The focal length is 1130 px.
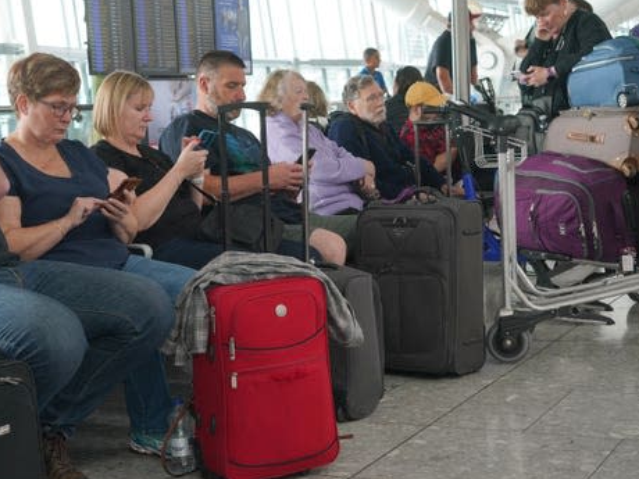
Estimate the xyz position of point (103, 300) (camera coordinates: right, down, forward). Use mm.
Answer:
(-532, 151, 2785)

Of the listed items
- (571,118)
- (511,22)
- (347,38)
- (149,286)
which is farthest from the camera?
(511,22)

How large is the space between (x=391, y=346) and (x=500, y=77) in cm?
1320

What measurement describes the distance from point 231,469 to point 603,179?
2216 millimetres

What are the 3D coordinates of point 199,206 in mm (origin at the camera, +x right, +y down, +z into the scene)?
(-391, -109, 3682)

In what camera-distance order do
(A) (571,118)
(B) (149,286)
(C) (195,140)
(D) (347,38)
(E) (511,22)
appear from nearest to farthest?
(B) (149,286), (C) (195,140), (A) (571,118), (D) (347,38), (E) (511,22)

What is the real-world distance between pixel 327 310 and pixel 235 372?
35cm

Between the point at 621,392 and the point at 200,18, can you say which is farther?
the point at 200,18

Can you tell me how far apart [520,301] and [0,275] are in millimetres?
2200

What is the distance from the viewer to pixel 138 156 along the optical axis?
3539 millimetres

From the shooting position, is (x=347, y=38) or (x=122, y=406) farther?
(x=347, y=38)

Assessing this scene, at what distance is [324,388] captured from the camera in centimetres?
289

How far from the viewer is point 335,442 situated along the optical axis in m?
2.94

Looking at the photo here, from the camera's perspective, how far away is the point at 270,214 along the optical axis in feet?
11.1

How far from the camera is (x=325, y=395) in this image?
2.90 m

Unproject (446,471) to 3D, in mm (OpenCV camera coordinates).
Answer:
(326, 594, 2909)

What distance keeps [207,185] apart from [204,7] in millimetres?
1894

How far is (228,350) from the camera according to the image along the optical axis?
276 cm

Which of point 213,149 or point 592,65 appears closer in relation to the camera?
point 213,149

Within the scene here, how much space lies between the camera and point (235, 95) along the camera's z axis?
3938 millimetres

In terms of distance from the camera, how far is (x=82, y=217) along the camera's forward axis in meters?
2.94

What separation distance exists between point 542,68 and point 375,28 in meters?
18.1

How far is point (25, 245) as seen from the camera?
2834 millimetres
